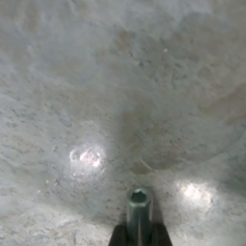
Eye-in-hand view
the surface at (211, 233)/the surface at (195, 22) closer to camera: The surface at (195, 22)
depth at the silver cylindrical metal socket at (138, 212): 0.081m
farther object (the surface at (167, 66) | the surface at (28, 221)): The surface at (28, 221)
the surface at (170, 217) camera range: 0.089m
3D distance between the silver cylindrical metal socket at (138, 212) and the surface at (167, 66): 0.058m
